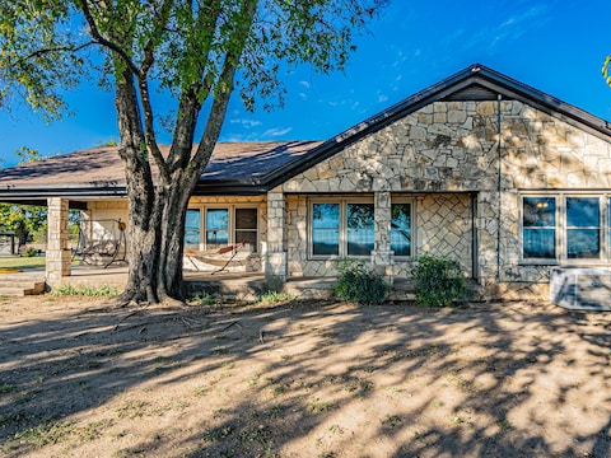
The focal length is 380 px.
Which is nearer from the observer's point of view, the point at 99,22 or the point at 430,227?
the point at 99,22

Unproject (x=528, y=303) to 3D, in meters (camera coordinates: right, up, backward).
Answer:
(4.85, -1.62, -7.88)

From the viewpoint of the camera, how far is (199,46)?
22.1 ft

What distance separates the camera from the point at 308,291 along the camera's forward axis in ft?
29.5

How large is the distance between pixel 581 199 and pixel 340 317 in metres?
6.02

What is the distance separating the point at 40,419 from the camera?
3.62 metres

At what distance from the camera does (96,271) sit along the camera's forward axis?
12.1 metres

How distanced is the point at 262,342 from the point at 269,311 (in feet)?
7.22

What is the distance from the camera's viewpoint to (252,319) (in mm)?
7208

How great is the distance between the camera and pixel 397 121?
872cm

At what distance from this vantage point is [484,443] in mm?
2902

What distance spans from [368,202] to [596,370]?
6945 millimetres

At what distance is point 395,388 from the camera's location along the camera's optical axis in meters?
3.95

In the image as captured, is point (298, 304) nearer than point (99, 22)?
No

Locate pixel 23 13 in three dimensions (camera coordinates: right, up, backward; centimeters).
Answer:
(-462, 356, -685)

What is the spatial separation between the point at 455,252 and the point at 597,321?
12.2ft

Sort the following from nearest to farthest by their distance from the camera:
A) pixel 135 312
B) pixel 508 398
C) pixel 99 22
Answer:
pixel 508 398, pixel 99 22, pixel 135 312

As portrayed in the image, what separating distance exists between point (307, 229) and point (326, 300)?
2.69 m

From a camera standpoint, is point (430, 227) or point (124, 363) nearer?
point (124, 363)

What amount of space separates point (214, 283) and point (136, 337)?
134 inches

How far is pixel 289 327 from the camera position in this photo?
21.5 ft

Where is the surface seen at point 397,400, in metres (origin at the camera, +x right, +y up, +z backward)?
(0.91, -1.68, -3.68)

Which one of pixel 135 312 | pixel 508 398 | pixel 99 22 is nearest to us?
pixel 508 398
